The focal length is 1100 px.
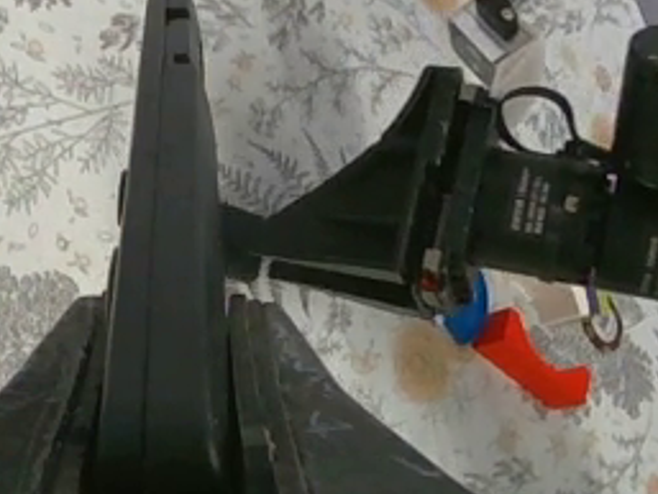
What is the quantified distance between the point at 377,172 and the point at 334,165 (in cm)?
13.7

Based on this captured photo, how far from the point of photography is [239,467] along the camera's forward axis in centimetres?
9.7

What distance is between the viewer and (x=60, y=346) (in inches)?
4.70

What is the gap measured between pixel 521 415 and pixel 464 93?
0.843 feet

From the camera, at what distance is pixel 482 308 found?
2.220 feet

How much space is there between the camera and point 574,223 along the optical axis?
0.499 meters

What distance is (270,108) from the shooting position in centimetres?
62.8

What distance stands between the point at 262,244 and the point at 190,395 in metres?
0.423

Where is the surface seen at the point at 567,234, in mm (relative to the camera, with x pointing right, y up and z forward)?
(103, 6, 500)

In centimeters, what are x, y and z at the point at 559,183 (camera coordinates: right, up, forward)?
(10.0, 2.9, 50.2)

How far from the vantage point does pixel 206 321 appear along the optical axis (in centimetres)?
10.9

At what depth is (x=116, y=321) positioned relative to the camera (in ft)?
0.357

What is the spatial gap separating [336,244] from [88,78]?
15.8cm

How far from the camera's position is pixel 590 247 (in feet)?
1.636

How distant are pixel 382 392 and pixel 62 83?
24.5 centimetres

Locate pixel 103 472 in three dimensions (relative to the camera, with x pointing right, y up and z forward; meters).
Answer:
(-0.019, -0.019, 0.094)

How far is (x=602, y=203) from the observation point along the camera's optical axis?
0.496 metres

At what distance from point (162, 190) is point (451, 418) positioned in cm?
54.0
